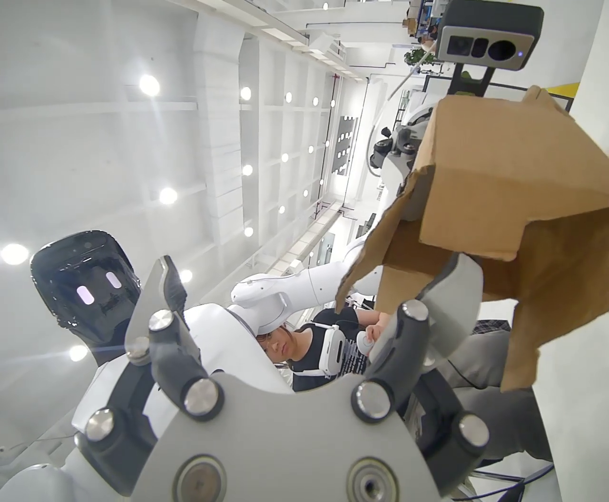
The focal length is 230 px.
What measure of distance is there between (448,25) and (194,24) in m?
5.215

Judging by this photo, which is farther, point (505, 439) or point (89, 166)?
point (89, 166)

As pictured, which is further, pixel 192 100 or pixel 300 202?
pixel 300 202

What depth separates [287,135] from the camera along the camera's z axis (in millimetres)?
5516

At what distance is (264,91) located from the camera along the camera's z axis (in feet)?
14.931

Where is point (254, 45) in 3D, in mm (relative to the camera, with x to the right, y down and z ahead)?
(-837, -3714, 4148)

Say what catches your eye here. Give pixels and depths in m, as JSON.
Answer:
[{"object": "carton", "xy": [499, 189], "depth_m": 0.085}]

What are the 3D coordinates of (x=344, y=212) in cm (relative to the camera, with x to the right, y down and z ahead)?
(133.7, -82.8, 667.4)

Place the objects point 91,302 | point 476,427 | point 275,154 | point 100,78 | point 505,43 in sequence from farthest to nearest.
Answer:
point 275,154
point 100,78
point 91,302
point 505,43
point 476,427

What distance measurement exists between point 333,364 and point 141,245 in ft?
13.217

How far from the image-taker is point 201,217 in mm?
4454

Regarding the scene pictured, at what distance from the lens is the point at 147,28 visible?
10.115ft

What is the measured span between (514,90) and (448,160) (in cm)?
154.7

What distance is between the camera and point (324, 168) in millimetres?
6996

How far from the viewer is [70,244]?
15.72 inches

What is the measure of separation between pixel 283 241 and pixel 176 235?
2898 mm

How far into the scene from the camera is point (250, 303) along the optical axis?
0.519 meters

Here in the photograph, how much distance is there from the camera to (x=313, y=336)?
858mm
